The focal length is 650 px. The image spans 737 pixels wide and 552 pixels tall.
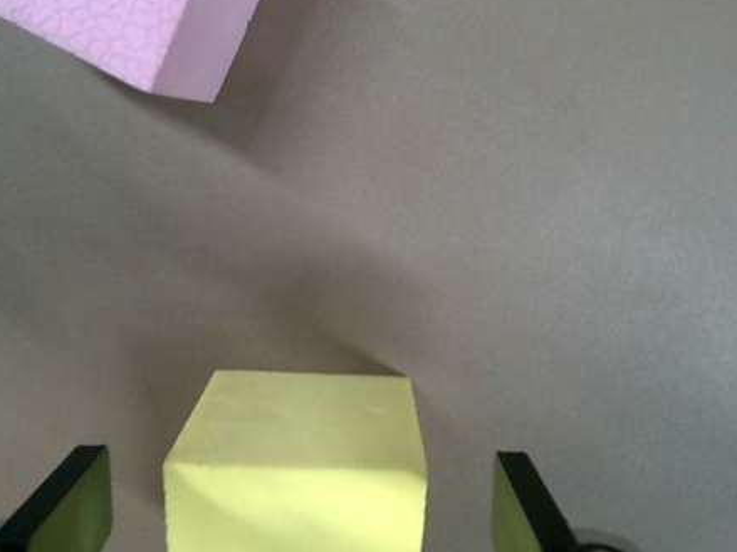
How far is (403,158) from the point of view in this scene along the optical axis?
19.8 centimetres

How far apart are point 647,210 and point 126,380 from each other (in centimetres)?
17.5

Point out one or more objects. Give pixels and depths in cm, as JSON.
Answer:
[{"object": "yellow matte cube", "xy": [296, 505], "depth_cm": 15.7}]

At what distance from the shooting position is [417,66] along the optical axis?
0.19m

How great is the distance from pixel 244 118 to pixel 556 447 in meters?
0.15

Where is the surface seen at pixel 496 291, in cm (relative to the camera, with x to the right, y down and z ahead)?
(4.0, 0.5, 20.7)

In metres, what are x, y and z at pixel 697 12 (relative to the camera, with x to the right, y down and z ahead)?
(0.096, -0.077, 0.188)

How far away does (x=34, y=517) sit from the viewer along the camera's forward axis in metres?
0.12

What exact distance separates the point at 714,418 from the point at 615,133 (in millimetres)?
99

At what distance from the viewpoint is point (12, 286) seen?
20.7 cm

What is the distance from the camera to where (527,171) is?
199 mm

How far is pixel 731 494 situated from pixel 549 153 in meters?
0.13

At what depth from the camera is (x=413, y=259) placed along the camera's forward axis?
0.20 metres

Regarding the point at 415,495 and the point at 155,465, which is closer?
the point at 415,495

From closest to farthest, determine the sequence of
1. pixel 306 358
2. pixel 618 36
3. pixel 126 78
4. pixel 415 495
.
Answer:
1. pixel 126 78
2. pixel 415 495
3. pixel 618 36
4. pixel 306 358

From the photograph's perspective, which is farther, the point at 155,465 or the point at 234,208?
the point at 155,465

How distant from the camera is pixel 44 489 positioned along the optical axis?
4.99 inches

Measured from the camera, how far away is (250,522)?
0.516 ft
